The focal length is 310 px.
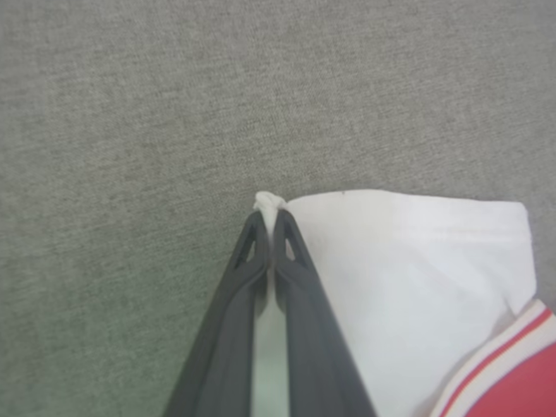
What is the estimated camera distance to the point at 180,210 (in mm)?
124

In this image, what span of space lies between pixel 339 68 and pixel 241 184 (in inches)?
2.82

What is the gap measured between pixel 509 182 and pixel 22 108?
0.220 meters

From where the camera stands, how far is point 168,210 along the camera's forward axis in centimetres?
12.3

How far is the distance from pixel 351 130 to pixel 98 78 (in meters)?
0.108

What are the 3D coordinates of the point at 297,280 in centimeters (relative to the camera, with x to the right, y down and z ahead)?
(0.5, 1.7, 7.6)

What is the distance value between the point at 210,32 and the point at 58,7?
0.207 ft

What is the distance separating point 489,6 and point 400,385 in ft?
0.665

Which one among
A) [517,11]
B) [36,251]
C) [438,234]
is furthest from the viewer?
[517,11]

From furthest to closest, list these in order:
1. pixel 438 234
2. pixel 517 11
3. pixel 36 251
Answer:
pixel 517 11
pixel 438 234
pixel 36 251

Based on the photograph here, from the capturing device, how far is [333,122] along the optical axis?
138 mm

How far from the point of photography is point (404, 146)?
0.467 feet

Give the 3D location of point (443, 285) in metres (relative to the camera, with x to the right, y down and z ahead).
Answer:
(0.072, 0.033, 0.133)

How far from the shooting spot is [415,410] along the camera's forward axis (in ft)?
0.421

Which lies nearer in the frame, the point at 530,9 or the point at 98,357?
the point at 98,357

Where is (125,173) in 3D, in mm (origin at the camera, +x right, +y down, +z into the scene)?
(-59, -14, 121)

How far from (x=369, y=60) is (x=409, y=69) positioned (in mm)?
21

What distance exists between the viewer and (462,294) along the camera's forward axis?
0.134 meters

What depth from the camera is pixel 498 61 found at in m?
0.158

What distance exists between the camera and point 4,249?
11.2 centimetres

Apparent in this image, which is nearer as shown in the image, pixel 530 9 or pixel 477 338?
pixel 477 338

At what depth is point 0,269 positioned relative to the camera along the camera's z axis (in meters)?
0.111

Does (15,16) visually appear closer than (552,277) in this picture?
Yes
